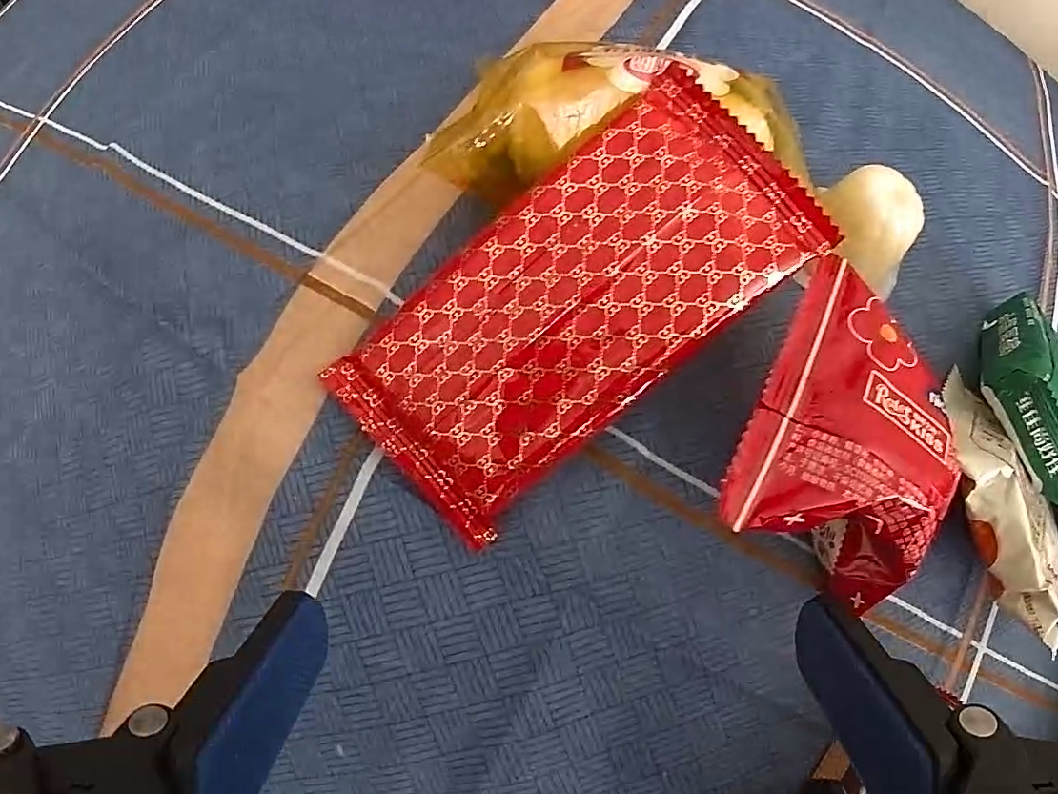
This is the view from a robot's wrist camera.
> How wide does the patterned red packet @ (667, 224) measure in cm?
5
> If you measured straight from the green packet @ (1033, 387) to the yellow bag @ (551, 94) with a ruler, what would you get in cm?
15
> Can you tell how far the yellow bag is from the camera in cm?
13
